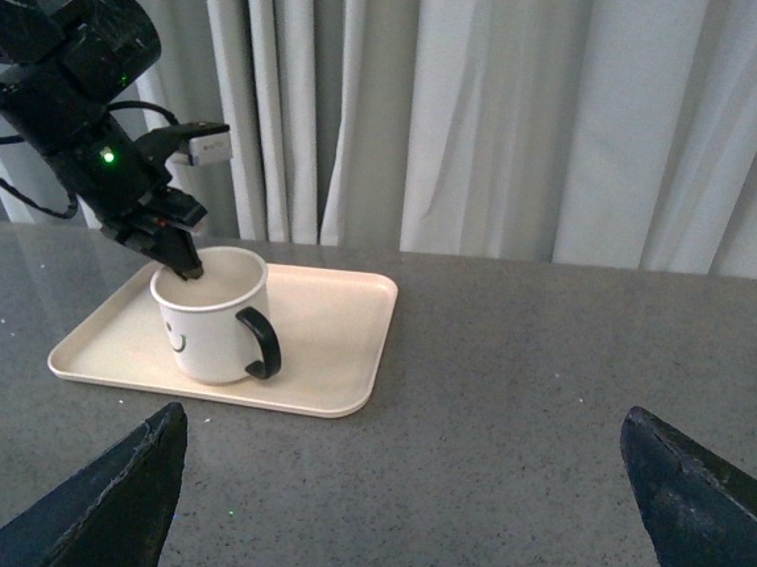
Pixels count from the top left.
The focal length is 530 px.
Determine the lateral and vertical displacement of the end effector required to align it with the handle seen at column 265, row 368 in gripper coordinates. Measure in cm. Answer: Shift 8.9 centimeters to the left and 19.8 centimeters down.
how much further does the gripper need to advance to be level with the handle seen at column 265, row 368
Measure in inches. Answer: 10.9 inches.
